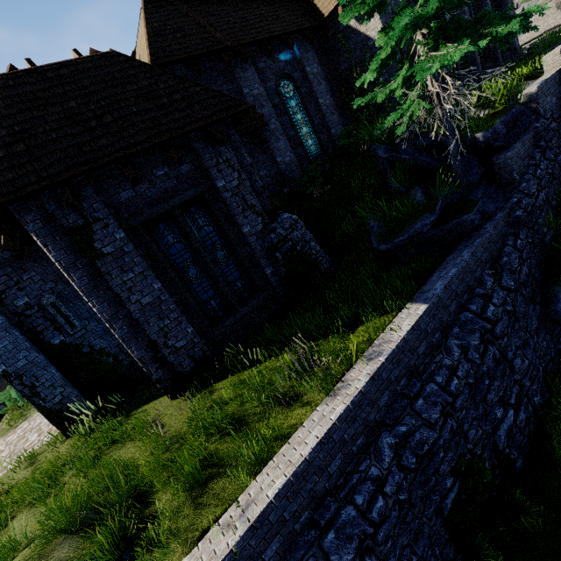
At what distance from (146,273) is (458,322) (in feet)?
25.5

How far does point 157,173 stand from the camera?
743cm

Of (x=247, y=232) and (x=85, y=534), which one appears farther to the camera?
(x=247, y=232)

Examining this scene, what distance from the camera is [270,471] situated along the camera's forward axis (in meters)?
4.54

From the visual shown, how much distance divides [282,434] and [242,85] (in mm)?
12820

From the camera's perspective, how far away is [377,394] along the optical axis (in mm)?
5355

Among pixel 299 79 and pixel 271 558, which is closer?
pixel 271 558

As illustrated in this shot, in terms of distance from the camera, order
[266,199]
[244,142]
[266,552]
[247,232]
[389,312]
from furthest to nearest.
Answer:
[244,142] > [266,199] > [247,232] > [389,312] > [266,552]

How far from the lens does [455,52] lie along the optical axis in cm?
620

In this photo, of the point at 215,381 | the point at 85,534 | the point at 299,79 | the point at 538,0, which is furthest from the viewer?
the point at 538,0

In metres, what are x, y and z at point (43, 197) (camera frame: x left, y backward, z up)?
(5.11, -6.05, 1.79)

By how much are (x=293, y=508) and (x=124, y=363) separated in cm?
784

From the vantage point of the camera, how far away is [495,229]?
7.89 m

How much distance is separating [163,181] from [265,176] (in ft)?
19.4

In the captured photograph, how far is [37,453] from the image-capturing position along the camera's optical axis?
28.6 feet

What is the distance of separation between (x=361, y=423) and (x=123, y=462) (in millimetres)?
5162

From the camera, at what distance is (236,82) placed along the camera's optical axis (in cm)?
1171

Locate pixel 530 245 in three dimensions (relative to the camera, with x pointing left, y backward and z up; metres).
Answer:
(-7.46, -8.36, 1.03)

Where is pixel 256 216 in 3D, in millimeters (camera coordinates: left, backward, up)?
(754, -8773, 2015)

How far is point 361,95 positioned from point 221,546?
57.3 ft

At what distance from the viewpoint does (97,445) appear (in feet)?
25.1

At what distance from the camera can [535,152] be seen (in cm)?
922

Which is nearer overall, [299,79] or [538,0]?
[299,79]
